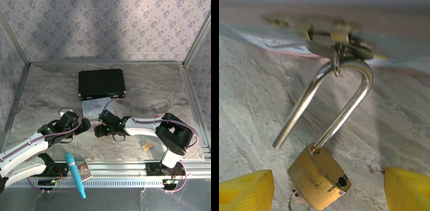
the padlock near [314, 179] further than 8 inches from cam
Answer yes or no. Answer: No
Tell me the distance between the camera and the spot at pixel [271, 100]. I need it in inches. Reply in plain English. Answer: Its depth is about 4.9 inches.
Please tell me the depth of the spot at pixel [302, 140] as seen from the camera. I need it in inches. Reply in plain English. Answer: Roughly 4.5 inches.
